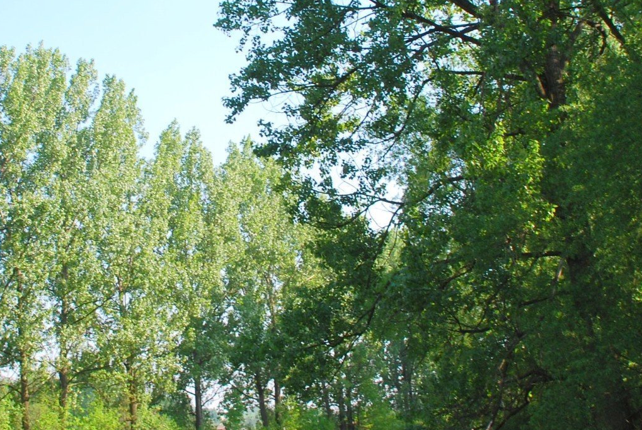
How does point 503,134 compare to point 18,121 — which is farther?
point 18,121

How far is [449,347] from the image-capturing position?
52.7 feet

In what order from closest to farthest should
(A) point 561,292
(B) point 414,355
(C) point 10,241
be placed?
(A) point 561,292
(B) point 414,355
(C) point 10,241

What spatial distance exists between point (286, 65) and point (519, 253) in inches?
186

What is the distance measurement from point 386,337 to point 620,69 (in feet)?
20.4

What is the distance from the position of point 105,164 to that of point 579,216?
32253 mm

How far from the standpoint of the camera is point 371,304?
15275 millimetres

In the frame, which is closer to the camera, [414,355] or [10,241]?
[414,355]

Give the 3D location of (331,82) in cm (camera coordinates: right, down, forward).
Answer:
(16, -222, 1461)

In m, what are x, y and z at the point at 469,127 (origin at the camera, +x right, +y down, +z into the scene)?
(2.22, -1.36, 13.65)

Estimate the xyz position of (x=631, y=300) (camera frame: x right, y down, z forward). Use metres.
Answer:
(4.19, 1.14, 12.62)

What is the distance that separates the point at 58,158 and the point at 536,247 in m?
29.9

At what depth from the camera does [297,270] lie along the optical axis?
5570cm

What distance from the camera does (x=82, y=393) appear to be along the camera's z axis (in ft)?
147

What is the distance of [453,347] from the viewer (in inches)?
630

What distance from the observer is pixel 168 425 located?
144ft

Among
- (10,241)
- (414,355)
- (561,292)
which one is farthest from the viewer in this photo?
(10,241)

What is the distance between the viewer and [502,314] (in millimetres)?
14633

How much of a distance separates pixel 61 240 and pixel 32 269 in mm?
2117

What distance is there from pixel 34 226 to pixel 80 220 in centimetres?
286

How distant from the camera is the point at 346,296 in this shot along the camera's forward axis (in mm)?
16184

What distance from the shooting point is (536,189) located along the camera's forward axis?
13187mm
